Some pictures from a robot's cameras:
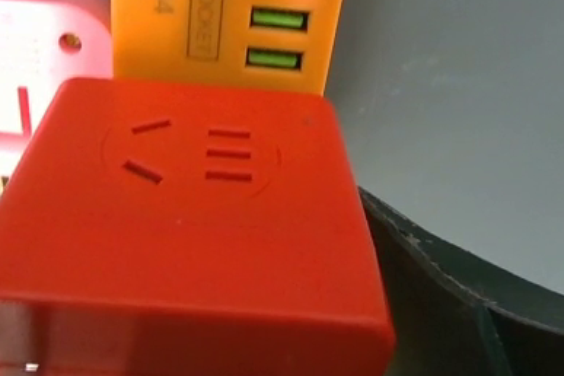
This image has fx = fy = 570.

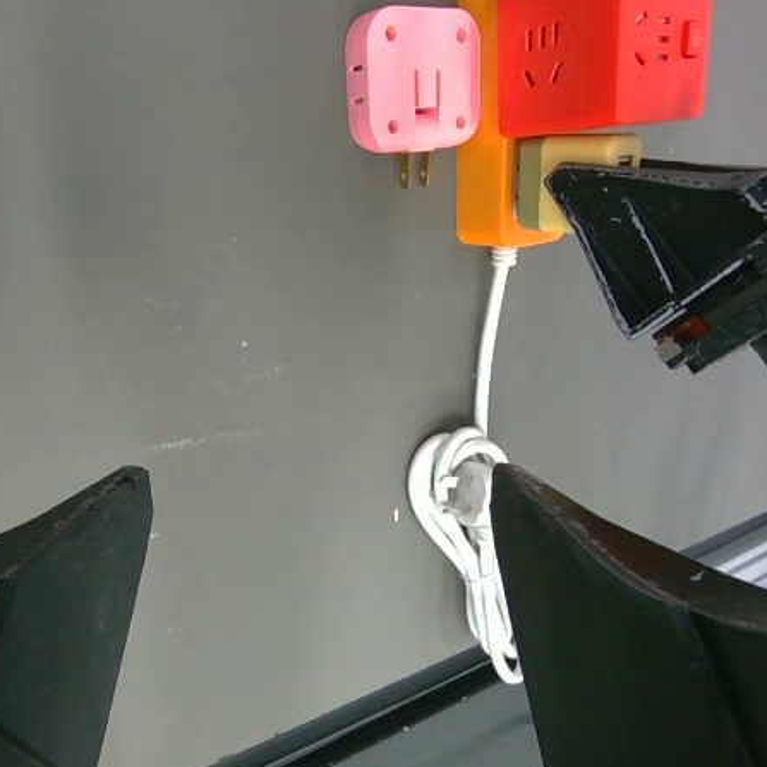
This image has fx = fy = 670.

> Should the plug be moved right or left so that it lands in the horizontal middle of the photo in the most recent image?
Left
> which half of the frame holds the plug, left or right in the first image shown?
Left
